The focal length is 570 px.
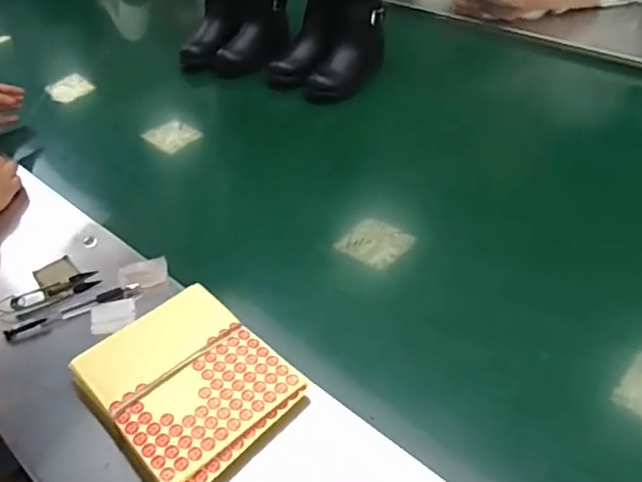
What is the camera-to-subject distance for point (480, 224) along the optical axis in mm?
1521

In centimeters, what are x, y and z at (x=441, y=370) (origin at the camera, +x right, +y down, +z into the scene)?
(31.8, 35.3, 160.0)

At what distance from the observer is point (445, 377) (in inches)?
62.66

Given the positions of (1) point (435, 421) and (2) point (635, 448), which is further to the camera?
(1) point (435, 421)

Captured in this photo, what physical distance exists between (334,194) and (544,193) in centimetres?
50.5

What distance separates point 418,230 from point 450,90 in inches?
16.25

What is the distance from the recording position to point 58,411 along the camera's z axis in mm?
518

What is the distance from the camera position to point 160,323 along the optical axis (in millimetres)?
571

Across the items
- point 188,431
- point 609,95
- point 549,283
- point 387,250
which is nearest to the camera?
point 188,431

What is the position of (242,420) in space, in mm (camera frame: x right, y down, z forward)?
(-69, 158, 490)

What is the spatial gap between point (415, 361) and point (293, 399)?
116.6 centimetres

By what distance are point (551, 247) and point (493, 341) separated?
10.91 inches

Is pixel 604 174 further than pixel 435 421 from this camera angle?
No

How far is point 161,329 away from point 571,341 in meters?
1.177

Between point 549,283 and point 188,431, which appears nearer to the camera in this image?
point 188,431

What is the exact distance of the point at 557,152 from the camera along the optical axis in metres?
1.417

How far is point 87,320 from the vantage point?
0.602 metres

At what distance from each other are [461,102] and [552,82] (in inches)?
7.27

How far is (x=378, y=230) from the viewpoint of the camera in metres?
1.662

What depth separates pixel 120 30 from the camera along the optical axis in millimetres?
2549

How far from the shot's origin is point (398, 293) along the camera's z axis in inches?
65.60

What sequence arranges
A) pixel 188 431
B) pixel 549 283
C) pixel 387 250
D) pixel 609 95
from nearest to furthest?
pixel 188 431, pixel 609 95, pixel 549 283, pixel 387 250

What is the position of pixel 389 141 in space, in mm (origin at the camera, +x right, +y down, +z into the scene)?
(159, -241, 1431)
